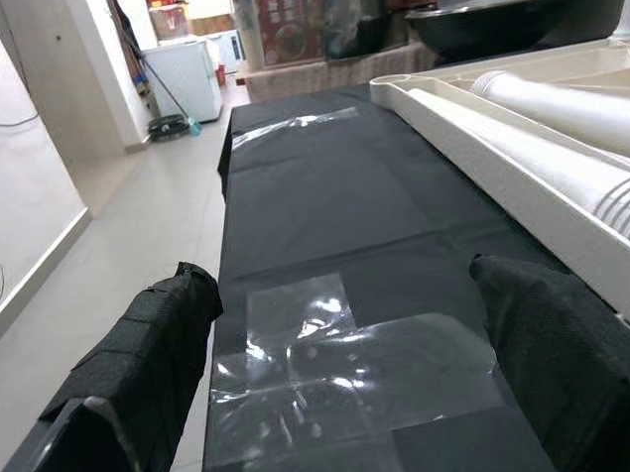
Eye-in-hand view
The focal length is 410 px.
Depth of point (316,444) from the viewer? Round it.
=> Close to 0.15 metres.
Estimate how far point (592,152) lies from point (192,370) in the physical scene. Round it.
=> Straight line: 0.25 metres.
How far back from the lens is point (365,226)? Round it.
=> About 0.28 metres from the camera.
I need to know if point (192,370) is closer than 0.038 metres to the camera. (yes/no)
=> no
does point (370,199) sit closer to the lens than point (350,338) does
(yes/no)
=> no
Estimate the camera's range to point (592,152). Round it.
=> Maybe 0.23 metres.
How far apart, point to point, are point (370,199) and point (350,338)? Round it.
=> Approximately 0.15 metres.
